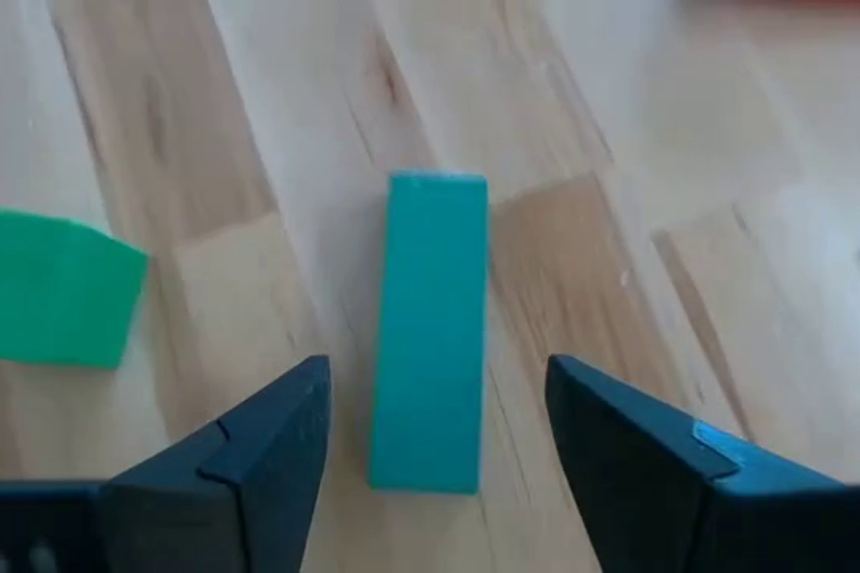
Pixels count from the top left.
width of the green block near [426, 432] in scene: 2.4 cm
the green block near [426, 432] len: 7.3 cm
